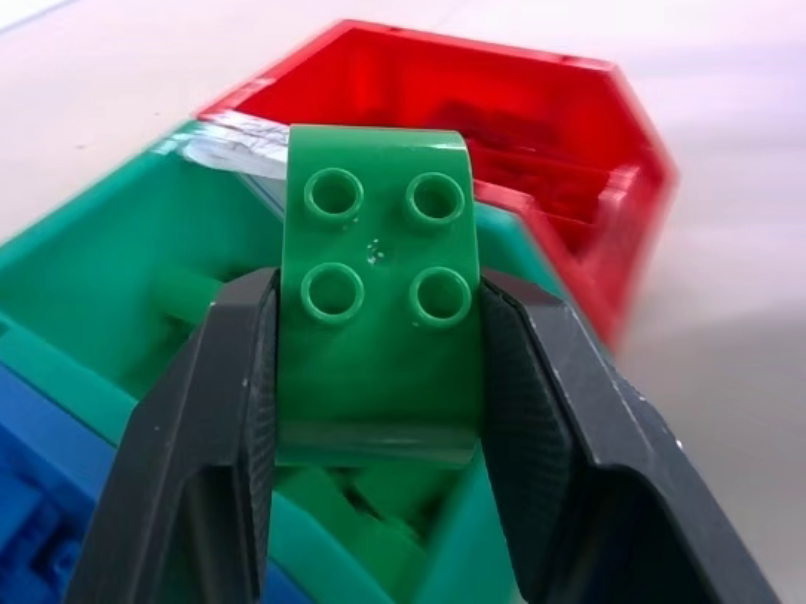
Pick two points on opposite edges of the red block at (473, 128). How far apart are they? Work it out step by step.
Real size: about 18.0 cm
Edge pixels: (315, 40), (656, 230)
Apparent size = sqrt((656 - 315)^2 + (230 - 40)^2) = 390 px
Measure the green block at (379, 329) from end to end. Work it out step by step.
Real size: about 5.5 cm
Edge pixels: (379, 129), (379, 459)
Apparent size = 459 - 129 = 330 px
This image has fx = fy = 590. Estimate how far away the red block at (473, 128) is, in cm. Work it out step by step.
Distance = focal length * real size / apparent size = 590 * 18.0 / 390 = 27.2 cm
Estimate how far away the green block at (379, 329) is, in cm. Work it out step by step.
Distance = focal length * real size / apparent size = 590 * 5.5 / 330 = 9.8 cm
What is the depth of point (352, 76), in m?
0.30
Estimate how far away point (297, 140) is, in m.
0.10
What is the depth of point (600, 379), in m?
0.07
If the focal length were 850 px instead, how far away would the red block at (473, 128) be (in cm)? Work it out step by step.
Distance = focal length * real size / apparent size = 850 * 18.0 / 390 = 39.2 cm
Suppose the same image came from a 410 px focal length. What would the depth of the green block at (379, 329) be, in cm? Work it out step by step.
Distance = focal length * real size / apparent size = 410 * 5.5 / 330 = 6.8 cm
